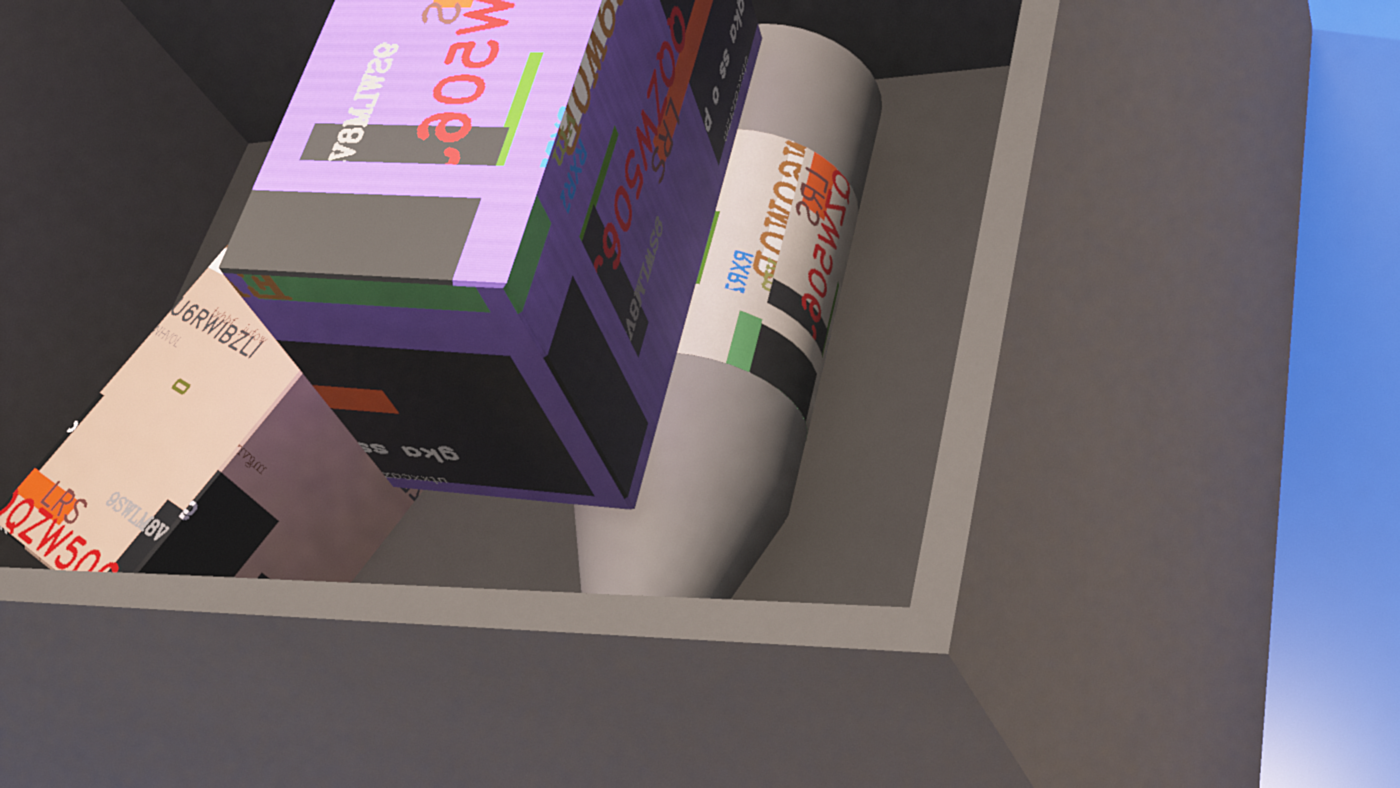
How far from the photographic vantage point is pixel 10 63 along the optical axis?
0.561 m

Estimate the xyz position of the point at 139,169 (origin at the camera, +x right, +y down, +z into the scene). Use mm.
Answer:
(-203, -81, 612)

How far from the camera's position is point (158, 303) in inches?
24.39

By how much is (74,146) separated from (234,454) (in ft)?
0.587

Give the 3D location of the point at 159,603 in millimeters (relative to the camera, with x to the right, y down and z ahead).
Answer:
(-74, 29, 233)

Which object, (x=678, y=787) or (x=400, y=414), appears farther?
(x=400, y=414)

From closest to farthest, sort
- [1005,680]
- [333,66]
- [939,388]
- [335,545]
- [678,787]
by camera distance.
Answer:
1. [1005,680]
2. [678,787]
3. [333,66]
4. [939,388]
5. [335,545]

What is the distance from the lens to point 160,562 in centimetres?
46.1

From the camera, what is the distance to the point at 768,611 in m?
0.194

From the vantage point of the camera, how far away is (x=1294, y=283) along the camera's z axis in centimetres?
44.8

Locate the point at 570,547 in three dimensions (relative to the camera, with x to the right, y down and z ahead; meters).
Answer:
(-0.038, 0.045, 0.491)

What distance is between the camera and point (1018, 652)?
8.14 inches

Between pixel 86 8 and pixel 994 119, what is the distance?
0.317m

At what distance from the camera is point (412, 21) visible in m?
0.382

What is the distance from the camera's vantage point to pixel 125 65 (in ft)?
1.990

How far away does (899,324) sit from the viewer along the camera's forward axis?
1.605 ft

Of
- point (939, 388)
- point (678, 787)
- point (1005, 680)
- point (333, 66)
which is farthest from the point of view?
point (939, 388)

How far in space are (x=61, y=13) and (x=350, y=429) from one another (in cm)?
25.9

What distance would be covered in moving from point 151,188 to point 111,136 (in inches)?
0.99

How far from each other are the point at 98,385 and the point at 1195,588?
414mm

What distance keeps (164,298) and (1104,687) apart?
0.461m

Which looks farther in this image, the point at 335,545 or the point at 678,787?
the point at 335,545
